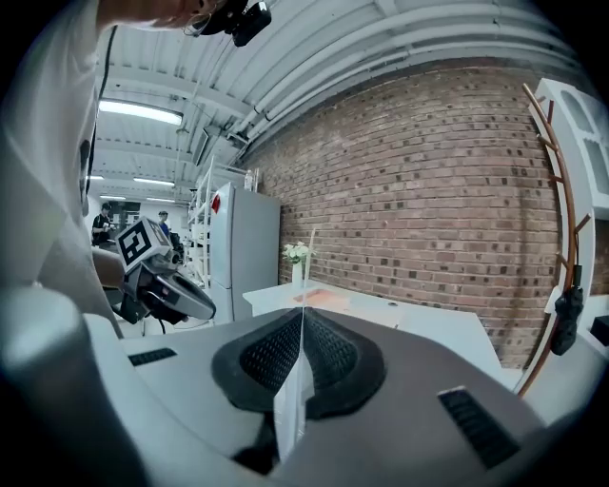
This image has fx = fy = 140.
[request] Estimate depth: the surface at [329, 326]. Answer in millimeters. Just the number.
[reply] 77
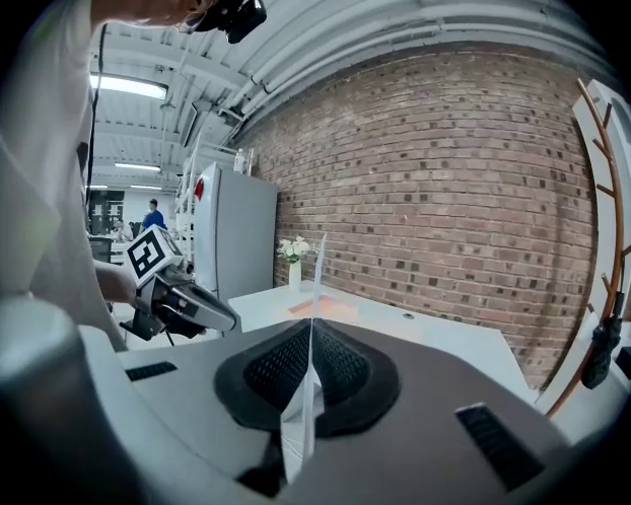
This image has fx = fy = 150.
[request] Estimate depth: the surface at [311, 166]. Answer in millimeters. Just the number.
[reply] 1096
